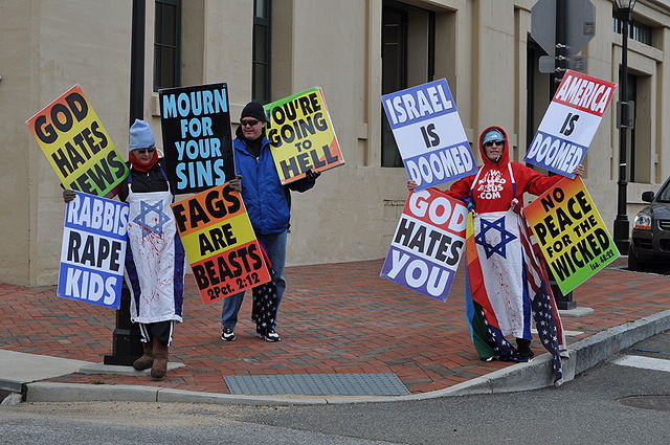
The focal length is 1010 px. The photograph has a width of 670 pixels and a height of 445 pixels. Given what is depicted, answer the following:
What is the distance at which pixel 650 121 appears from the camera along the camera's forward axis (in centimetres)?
2750

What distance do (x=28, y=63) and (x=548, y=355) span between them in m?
6.79

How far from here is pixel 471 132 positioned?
1880 centimetres

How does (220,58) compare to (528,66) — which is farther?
(528,66)

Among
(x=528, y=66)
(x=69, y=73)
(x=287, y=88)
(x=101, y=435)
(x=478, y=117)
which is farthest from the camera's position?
(x=528, y=66)

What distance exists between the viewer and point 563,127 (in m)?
8.68

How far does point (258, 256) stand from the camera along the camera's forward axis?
7.89 meters

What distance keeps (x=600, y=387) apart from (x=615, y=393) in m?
0.21

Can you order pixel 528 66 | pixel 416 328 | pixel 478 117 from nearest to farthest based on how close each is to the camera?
pixel 416 328, pixel 478 117, pixel 528 66

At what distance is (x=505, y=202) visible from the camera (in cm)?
779

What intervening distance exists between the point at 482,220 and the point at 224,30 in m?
6.82

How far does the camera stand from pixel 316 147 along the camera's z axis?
837 cm

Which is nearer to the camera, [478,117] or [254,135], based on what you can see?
[254,135]

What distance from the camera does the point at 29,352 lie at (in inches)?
320

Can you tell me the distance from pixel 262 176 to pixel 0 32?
4957 millimetres

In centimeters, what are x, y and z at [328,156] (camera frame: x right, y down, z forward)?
(-6, -54, 836)

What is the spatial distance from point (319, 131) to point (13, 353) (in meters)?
3.03

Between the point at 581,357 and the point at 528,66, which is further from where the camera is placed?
the point at 528,66

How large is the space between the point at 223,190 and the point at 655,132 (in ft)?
73.2

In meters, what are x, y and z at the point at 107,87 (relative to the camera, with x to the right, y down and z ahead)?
(-2.73, -1.62, 12.17)

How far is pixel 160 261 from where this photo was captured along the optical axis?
712 centimetres

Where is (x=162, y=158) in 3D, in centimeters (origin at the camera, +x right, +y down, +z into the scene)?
(-127, -47, 750)

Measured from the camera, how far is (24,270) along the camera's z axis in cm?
1159
